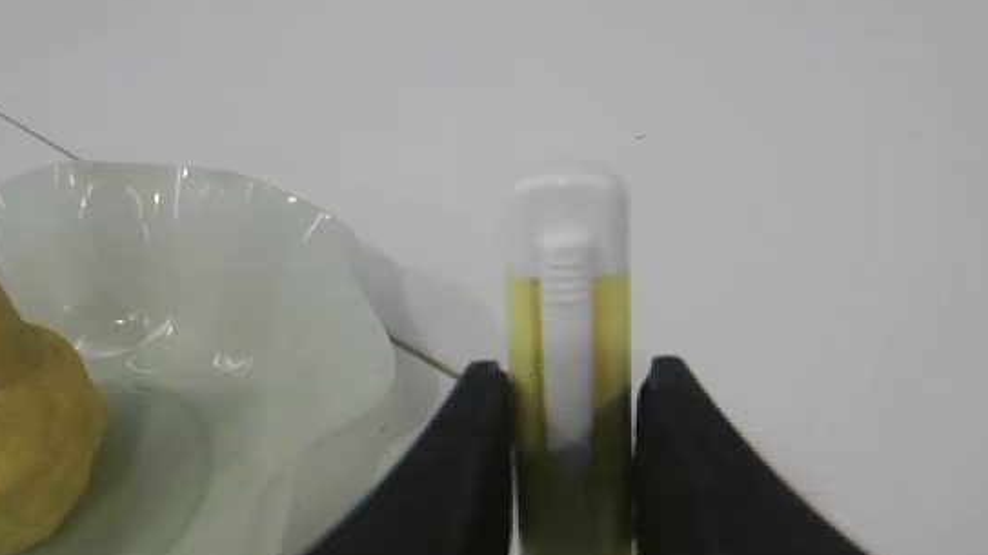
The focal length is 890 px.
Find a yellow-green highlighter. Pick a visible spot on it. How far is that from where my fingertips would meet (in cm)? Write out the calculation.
Where the fingertips would meet: at (567, 386), depth ≈ 12.1 cm
Yellow-green highlighter: at (570, 417), depth ≈ 10.8 cm
Ahead = object depth - fingertip depth = 10.8 - 12.1 = -1.3 cm
Right of the fingertips ≈ 0.0 cm
Down from the fingertips ≈ 0.1 cm
Total distance = √(ahead² + right² + down²) = √((-1.3)² + 0.0² + 0.1²) = 1.3 cm
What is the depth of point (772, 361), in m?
0.327
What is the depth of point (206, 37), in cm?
54.1
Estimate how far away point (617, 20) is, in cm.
54.0
